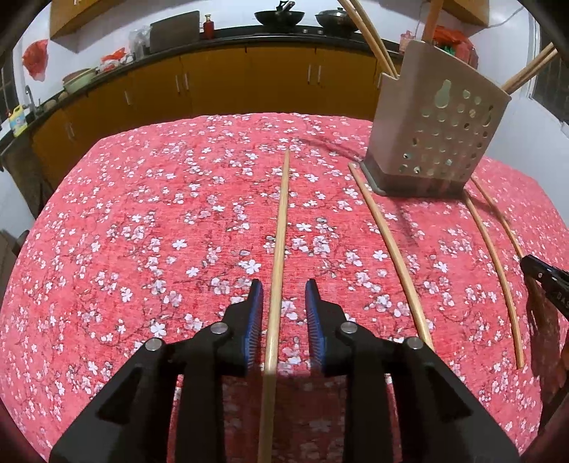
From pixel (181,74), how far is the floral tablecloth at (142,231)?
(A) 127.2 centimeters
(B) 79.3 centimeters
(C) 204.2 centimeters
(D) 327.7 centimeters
A
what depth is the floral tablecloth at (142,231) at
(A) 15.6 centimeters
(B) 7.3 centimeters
A
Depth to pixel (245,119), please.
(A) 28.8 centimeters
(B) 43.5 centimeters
A
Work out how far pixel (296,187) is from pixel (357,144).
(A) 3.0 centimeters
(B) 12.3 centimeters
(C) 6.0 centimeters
B
